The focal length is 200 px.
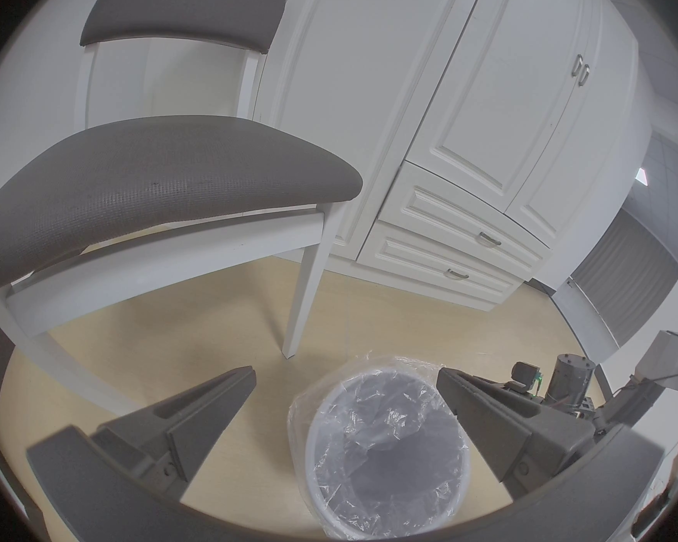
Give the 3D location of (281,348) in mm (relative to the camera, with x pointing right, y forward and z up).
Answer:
(-144, 474, -196)

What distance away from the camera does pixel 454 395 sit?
7.1 cm

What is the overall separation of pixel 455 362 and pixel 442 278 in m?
0.321

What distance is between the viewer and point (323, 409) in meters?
0.198

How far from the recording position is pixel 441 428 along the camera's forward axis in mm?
230

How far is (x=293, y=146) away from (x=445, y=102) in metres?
0.440

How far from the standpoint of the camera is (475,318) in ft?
2.693

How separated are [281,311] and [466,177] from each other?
65.5 cm

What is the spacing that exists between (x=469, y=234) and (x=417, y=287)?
0.297 m

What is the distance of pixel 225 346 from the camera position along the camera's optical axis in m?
0.427

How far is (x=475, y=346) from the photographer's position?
2.234 feet

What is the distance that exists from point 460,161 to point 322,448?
66.4 cm

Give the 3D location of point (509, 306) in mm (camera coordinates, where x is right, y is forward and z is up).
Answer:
(1104, 1032, -226)

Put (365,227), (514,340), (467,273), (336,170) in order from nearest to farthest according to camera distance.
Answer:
(336,170), (365,227), (467,273), (514,340)

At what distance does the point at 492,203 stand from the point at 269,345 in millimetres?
771

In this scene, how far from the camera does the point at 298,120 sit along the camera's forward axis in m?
0.414

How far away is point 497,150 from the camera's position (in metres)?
0.412

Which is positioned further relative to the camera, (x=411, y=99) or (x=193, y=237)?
(x=411, y=99)

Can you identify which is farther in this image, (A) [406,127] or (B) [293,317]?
(A) [406,127]

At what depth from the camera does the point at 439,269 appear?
700 millimetres

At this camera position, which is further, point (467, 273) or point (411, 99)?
point (467, 273)

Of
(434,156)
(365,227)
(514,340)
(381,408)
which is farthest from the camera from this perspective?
(514,340)

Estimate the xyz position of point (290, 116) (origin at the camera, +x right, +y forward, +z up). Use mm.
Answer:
(-119, 407, 376)
